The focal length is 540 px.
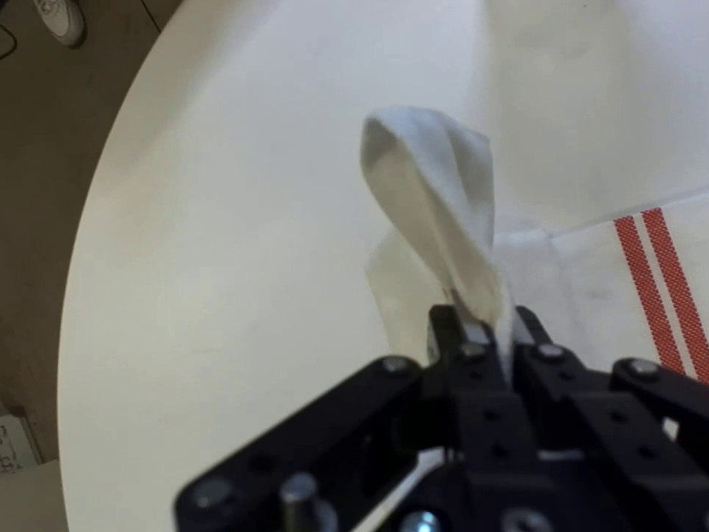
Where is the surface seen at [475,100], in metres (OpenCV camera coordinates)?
(0.078, -0.107, 0.347)

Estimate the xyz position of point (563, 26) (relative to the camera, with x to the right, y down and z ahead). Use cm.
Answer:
(12.7, -14.6, 32.6)

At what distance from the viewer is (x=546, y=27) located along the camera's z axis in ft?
1.083

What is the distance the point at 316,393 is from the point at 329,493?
0.982 ft

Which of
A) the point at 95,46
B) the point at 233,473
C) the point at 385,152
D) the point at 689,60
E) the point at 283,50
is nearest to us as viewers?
the point at 233,473

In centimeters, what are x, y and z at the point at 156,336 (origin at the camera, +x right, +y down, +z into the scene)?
(-16.0, 5.8, 44.9)

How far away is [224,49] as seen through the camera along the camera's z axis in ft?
1.410

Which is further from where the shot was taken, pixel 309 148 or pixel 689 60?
pixel 309 148

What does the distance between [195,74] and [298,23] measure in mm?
98

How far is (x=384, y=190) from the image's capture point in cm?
17.1

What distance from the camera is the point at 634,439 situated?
91 mm

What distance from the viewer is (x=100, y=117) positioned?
1.564m

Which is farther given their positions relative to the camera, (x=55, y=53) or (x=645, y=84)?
(x=55, y=53)

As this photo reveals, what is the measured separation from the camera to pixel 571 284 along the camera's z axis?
31.9 cm

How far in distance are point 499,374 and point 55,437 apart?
1.766m

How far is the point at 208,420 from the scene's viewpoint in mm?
426

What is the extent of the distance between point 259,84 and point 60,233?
1.415 metres

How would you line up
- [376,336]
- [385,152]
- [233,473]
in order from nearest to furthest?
1. [233,473]
2. [385,152]
3. [376,336]

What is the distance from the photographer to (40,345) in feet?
5.322

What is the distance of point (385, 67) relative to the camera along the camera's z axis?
37.3cm

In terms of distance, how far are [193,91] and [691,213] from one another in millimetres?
366

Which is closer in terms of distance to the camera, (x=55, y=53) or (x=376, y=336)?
(x=376, y=336)

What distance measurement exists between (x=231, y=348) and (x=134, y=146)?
19.2 centimetres
